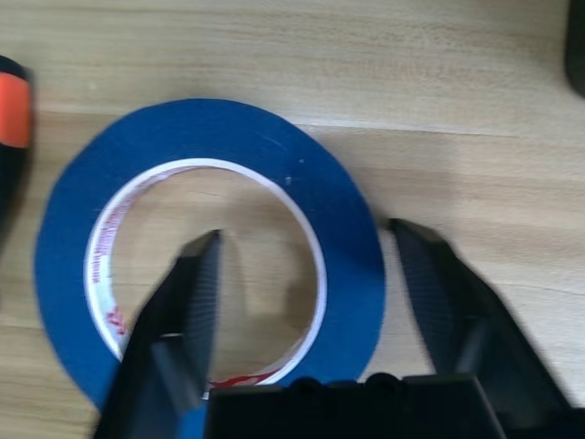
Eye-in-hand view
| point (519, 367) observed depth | 73 millimetres |
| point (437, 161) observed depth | 133 millimetres |
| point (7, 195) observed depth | 142 millimetres |
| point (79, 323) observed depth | 145 millimetres |
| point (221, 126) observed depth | 134 millimetres |
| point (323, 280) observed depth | 138 millimetres |
